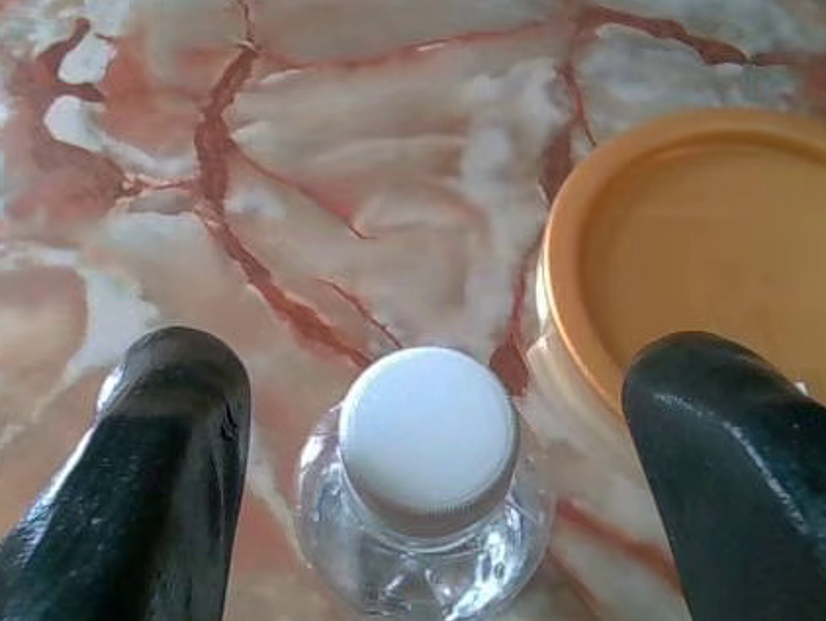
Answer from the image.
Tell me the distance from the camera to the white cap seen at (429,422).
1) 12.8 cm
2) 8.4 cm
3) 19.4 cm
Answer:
1)
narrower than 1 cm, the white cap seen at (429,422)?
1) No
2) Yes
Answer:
1)
